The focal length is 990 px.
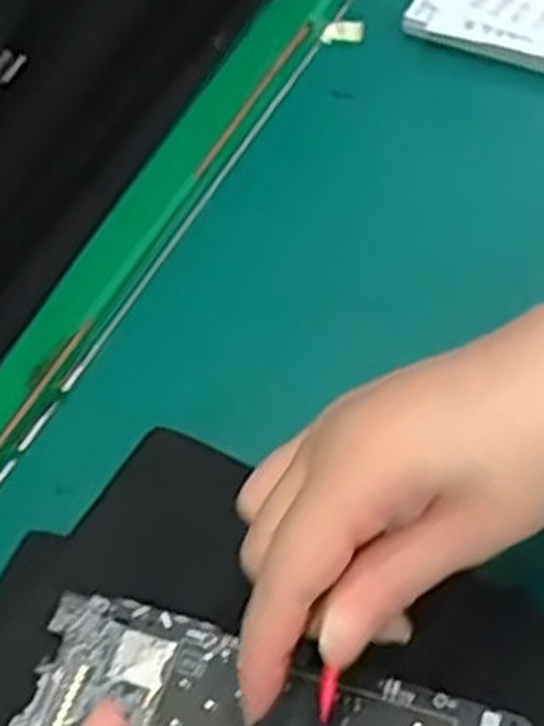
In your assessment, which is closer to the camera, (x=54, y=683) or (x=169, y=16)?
(x=54, y=683)

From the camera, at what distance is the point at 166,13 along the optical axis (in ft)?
1.503

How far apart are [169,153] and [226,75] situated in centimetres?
5.2

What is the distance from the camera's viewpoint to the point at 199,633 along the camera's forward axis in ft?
1.038

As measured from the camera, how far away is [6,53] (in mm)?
376

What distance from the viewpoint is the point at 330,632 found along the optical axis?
0.256m

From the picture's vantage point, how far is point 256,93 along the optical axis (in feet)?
1.656

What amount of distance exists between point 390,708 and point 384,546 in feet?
0.248

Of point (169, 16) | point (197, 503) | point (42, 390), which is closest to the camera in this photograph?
point (197, 503)

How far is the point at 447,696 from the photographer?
30.1 cm

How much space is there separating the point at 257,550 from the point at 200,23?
293mm

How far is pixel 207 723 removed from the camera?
299 millimetres

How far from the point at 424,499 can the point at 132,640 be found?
12.0 centimetres

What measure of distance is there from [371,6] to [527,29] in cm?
8.0

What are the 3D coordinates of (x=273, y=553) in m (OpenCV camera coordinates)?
(0.000, 0.050, 0.259)

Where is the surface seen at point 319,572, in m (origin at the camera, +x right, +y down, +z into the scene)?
(0.012, 0.054, 0.251)

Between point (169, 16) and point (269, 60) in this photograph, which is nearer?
point (169, 16)

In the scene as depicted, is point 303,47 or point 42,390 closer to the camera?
point 42,390

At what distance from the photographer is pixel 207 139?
487 mm

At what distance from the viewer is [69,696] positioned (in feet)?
1.004

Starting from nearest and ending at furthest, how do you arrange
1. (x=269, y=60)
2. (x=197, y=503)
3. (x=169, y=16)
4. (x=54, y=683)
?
(x=54, y=683)
(x=197, y=503)
(x=169, y=16)
(x=269, y=60)

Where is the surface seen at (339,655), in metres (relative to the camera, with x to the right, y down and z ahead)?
(0.017, 0.077, 0.256)

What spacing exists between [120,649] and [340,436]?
0.366 ft
